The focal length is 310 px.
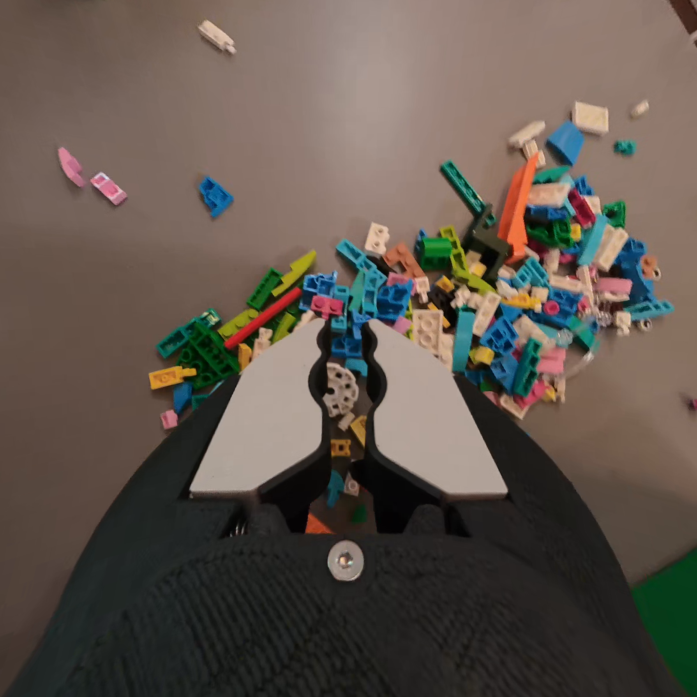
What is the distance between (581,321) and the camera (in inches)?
7.37

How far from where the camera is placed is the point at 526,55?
212 millimetres

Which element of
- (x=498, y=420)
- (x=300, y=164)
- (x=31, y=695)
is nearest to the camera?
(x=31, y=695)

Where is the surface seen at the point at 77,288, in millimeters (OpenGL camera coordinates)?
(-137, 31, -158)

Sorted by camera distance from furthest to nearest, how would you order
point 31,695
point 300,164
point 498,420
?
1. point 300,164
2. point 498,420
3. point 31,695

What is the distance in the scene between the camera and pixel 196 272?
168mm

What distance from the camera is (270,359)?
0.10 metres

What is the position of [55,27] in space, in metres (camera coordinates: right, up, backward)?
(-0.163, 0.178, -0.171)

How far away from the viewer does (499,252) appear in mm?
175

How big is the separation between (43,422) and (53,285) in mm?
67

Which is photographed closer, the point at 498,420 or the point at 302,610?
the point at 302,610

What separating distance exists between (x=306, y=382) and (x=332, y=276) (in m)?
0.09

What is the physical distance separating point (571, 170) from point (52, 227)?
309mm

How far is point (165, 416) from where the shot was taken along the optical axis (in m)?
0.15

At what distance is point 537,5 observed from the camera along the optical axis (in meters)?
0.22

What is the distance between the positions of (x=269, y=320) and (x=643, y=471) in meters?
0.24

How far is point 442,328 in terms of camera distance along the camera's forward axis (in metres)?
0.18

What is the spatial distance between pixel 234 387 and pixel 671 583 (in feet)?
0.82

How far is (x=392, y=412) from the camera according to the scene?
0.08m

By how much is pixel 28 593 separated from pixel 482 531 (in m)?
0.20

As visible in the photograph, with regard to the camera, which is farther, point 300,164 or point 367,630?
point 300,164

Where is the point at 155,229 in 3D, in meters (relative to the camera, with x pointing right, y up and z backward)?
(-0.104, 0.064, -0.167)
